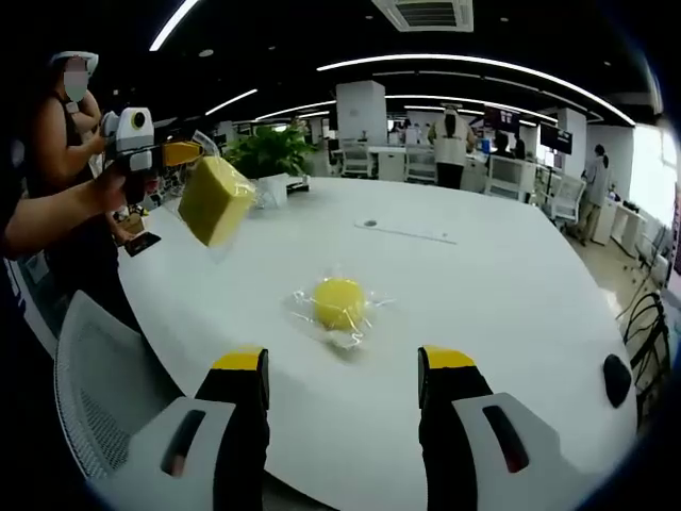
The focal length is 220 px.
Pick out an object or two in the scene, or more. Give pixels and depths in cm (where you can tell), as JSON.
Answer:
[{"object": "potted plant", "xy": [262, 149], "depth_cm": 71.6}, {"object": "mesh chair", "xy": [101, 405]}, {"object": "small round disc", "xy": [368, 224], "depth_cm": 64.2}, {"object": "round yellow silicone block", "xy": [338, 301], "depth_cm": 31.0}, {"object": "thin white strip", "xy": [404, 231], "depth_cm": 58.2}, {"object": "white table", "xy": [479, 309], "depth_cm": 31.4}]

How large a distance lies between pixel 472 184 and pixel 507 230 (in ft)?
8.24

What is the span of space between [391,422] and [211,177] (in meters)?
0.32

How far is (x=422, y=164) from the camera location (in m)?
2.89

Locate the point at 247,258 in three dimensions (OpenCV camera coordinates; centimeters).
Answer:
(-23.0, 1.7, 51.5)

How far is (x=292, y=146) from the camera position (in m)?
0.76

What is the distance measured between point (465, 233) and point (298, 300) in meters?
0.47

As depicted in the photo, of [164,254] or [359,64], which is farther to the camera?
[359,64]

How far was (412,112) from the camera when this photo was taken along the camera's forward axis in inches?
204.50

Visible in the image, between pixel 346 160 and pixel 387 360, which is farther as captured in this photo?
pixel 346 160

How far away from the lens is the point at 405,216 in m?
0.68

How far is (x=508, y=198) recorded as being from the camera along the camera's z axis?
6.716ft

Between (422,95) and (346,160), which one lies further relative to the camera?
(422,95)

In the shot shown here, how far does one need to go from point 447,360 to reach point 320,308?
0.812ft

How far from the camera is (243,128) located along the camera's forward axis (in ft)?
16.59

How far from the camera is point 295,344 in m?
0.29

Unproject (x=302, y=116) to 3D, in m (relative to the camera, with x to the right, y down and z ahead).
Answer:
(-1.047, -3.591, 5.186)

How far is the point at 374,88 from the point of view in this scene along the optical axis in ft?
14.62
